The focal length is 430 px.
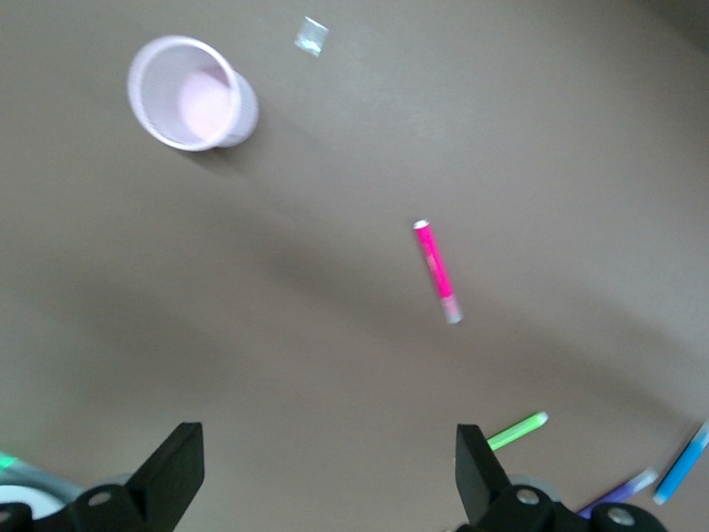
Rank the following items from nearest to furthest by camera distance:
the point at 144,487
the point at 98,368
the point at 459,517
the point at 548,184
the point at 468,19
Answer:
the point at 144,487, the point at 468,19, the point at 548,184, the point at 98,368, the point at 459,517

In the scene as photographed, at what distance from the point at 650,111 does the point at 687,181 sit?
96mm

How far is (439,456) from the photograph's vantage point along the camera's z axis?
0.587 m

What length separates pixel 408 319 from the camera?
53.1 centimetres

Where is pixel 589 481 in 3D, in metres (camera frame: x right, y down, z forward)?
(0.331, 0.301, 0.607)

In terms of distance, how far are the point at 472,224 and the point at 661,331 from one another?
294mm

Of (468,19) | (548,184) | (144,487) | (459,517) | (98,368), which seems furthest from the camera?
(459,517)

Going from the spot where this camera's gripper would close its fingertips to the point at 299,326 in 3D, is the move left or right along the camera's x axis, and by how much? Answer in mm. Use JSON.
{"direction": "left", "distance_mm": 61}

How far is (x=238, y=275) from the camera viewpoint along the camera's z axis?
0.508 meters

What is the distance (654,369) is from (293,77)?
1.903 ft

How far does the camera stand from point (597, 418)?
579 mm

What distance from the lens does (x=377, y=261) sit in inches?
20.06

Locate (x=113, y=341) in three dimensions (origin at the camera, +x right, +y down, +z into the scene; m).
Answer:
(-0.301, 0.088, 0.525)

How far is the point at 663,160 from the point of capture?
488 mm

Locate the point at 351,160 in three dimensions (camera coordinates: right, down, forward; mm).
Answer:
(-7, -123, 477)

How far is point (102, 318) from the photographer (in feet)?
1.696

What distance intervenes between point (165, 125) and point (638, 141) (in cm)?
50.6

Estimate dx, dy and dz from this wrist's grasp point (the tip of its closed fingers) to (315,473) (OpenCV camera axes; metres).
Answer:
(-0.049, 0.217, 0.424)

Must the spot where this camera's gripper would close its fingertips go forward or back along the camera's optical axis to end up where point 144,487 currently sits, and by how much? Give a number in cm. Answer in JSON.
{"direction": "back", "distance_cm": 5.1}

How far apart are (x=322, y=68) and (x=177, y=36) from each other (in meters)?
0.152

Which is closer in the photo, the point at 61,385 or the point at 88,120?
the point at 88,120

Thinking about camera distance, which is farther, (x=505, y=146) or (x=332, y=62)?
(x=505, y=146)

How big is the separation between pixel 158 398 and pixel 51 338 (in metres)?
0.147

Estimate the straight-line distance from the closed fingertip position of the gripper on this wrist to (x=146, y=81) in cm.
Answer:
36.0

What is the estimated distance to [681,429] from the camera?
1.934ft

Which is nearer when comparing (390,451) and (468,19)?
(468,19)

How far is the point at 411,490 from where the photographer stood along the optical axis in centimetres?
60.1
